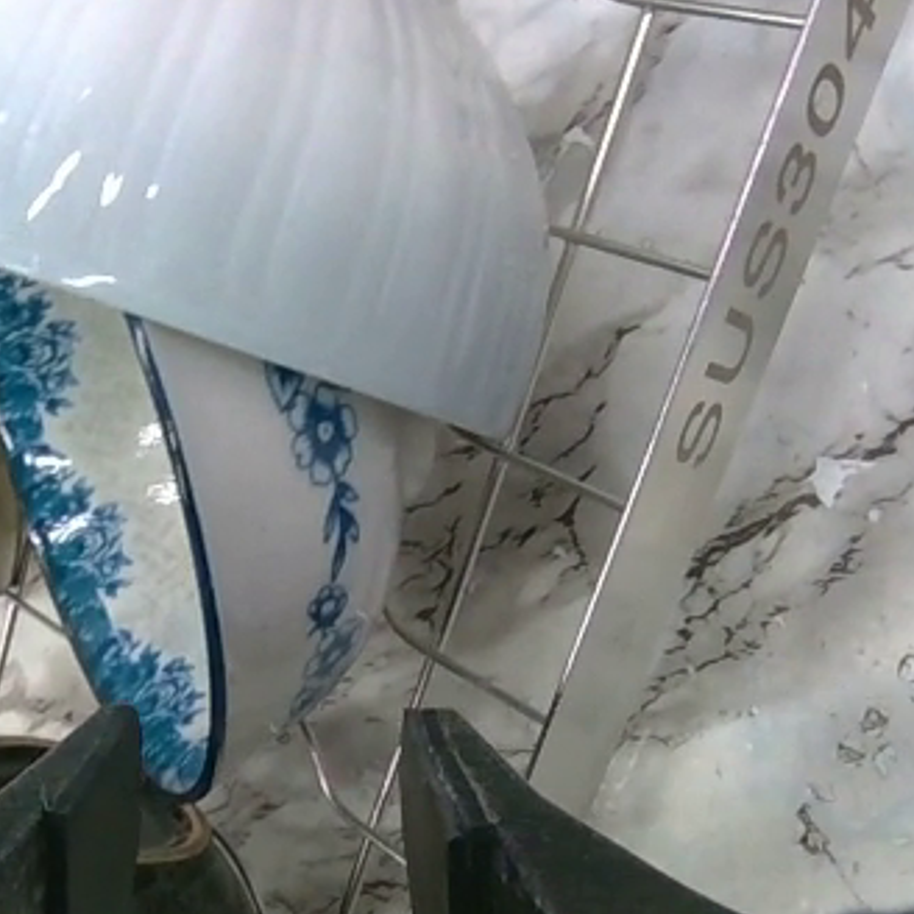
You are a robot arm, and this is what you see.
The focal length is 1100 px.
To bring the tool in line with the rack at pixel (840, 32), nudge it right.
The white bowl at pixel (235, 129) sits 8 cm from the gripper's fingertips.
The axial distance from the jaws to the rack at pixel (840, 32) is 6 cm.
